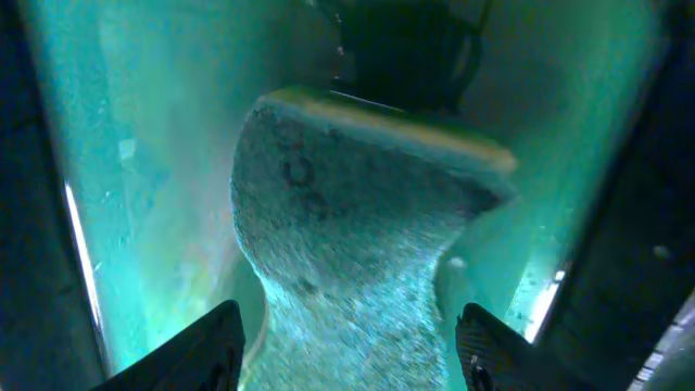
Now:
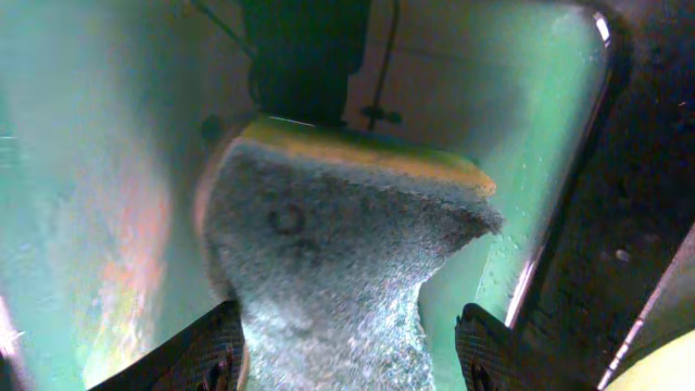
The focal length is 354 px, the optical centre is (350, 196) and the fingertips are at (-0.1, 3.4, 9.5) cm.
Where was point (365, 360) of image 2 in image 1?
[371, 326]
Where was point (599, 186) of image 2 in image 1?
[644, 178]
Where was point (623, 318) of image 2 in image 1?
[659, 322]
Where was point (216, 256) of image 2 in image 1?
[241, 204]
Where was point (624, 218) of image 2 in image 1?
[668, 212]
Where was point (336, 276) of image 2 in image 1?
[340, 231]
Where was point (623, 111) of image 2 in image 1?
[676, 95]
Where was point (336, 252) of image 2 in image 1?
[340, 207]
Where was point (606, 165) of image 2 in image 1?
[653, 154]
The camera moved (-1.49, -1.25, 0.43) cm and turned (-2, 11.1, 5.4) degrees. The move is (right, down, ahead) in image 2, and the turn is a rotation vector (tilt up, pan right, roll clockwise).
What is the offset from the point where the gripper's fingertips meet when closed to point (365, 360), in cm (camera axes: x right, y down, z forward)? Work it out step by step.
Match in image 1: (371, 326)
Lens distortion: small
With the camera's turn undone = (371, 326) rotated by (2, -11.1, -5.4) degrees = (314, 313)
Disparity in x = 314 - 365 = -51 px
Pixels from centre = 314 - 350 = -36 px
Depth = (focal length * move right - pixels from centre * move ahead) / disparity = (354 * (-1.49) - (-36) * 0.43) / (-51) = (-527.46 - (-15.48)) / (-51) = -511.98 / (-51) = 10.0 cm
Right of the camera = (x - centre x) * depth / focal length = (365 - 350) * 10.0 / 354 = 0.4 cm
Down from the camera = (y - centre y) * depth / focal length = (360 - 196) * 10.0 / 354 = 4.6 cm
From the fingertips = (right, down, depth) - fingertips = (0.4, 4.6, 10.0) - (-0.1, 3.4, 9.5) = (0.5, 1.2, 0.5) cm
Between the fingers? maybe
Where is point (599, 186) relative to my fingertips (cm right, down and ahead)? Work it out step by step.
Match in image 1: (644, 178)
Lens distortion: small
With the camera's turn undone = (644, 178) rotated by (2, -11.1, -5.4) degrees = (541, 147)
Disparity in x = 541 - 599 = -58 px
Pixels from centre = 541 - 350 = 191 px
Depth = (focal length * move right - pixels from centre * move ahead) / disparity = (354 * (-1.49) - 191 * 0.43) / (-58) = (-527.46 - 82.13) / (-58) = -609.59 / (-58) = 10.5 cm
Right of the camera = (x - centre x) * depth / focal length = (599 - 350) * 10.5 / 354 = 7.4 cm
Down from the camera = (y - centre y) * depth / focal length = (186 - 196) * 10.5 / 354 = -0.3 cm
From the fingertips = (right, down, depth) - fingertips = (7.4, -0.3, 10.5) - (-0.1, 3.4, 9.5) = (7.5, -3.7, 1.0) cm
Between the fingers? no
